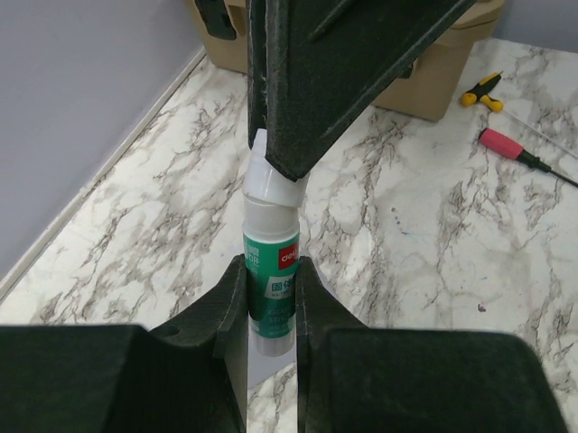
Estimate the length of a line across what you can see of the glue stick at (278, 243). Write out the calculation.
Physical size ≈ 1.8 cm
Edge pixels: (244, 241), (298, 245)
Size in pixels = √((298 - 244)² + (245 - 241)²) = 54 px
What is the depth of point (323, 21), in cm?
9.5
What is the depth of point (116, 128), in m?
0.588
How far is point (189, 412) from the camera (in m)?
0.055
